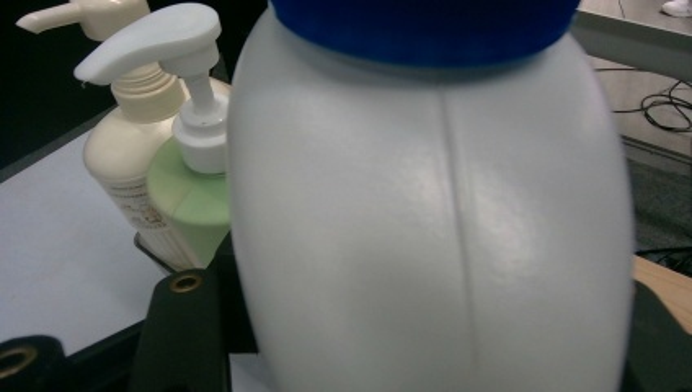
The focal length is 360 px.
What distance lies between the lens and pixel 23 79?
112.8 cm

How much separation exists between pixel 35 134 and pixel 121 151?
140.8 centimetres

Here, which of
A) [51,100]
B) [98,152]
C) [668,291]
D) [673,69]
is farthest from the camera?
[673,69]

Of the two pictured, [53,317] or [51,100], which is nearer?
[53,317]

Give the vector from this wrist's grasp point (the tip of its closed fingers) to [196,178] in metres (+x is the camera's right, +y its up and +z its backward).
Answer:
(-0.081, 0.015, -0.058)

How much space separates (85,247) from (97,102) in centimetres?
127.9

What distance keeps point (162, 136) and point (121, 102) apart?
28 mm

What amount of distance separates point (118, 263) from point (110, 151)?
0.200 metres

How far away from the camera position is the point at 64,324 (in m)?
0.312

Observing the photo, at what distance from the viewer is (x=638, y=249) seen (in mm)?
1104

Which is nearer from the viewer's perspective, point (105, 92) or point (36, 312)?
point (36, 312)

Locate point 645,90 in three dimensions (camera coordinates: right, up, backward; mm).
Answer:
(1382, 483, -1621)

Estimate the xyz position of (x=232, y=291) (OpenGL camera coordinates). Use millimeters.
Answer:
(-26, -22, -81)

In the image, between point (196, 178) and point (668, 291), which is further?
point (668, 291)

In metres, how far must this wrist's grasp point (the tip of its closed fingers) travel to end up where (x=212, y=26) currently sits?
0.093

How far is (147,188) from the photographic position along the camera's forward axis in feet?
0.573

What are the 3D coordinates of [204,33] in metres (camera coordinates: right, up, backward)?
(-0.051, 0.059, -0.129)

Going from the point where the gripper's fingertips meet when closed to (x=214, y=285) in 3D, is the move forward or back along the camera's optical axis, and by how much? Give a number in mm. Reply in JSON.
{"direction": "back", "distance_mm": 36}

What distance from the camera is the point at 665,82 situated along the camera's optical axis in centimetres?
165.8

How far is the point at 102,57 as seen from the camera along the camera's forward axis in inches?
4.88

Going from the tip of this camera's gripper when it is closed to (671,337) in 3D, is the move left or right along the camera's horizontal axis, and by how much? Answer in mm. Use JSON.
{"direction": "right", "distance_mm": 49}

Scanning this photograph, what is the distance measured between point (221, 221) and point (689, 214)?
5.223 feet

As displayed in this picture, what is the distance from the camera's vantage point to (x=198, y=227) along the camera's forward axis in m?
0.165

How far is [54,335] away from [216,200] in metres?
0.266

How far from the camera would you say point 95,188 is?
1.343ft

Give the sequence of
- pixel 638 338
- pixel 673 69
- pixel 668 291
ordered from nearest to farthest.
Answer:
1. pixel 638 338
2. pixel 668 291
3. pixel 673 69

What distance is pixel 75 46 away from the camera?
3.999 feet
